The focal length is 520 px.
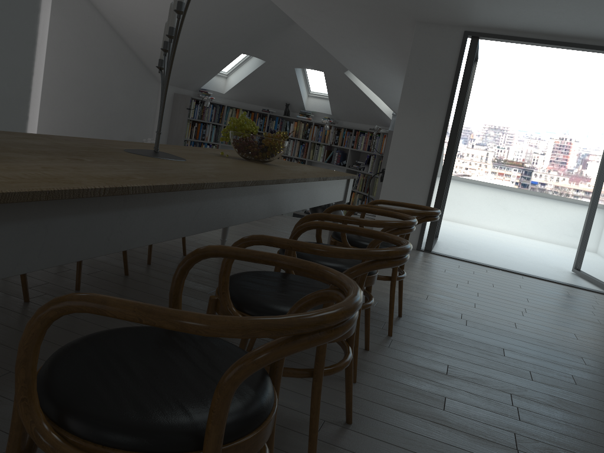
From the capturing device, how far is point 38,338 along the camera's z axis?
32.6 inches

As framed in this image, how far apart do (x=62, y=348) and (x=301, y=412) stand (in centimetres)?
110

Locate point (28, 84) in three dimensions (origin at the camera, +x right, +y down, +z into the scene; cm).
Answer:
(-363, -168, 694)

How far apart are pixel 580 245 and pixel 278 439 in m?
5.64

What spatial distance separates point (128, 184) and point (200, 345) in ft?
1.44

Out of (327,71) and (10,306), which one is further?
(327,71)

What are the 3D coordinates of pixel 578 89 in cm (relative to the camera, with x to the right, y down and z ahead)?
(1039, -457, 1966)

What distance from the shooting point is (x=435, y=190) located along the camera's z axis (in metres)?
9.56

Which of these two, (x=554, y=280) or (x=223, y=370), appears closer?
(x=223, y=370)

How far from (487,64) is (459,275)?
18799 millimetres

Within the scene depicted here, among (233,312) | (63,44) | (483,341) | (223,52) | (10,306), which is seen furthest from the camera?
(223,52)

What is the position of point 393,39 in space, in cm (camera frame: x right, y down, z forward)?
(107, -200, 611)

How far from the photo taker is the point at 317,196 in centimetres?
306

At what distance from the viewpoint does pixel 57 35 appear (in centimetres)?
692

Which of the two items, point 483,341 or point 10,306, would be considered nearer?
point 10,306

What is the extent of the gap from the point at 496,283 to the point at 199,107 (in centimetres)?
668

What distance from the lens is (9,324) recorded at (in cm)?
220

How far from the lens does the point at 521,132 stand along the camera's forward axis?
20799 mm

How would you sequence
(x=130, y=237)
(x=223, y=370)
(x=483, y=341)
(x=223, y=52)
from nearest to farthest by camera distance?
(x=223, y=370), (x=130, y=237), (x=483, y=341), (x=223, y=52)

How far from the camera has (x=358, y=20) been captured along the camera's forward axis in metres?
5.97

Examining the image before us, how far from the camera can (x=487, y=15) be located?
5.28m

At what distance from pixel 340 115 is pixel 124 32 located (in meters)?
4.41

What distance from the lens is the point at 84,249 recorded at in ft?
4.07
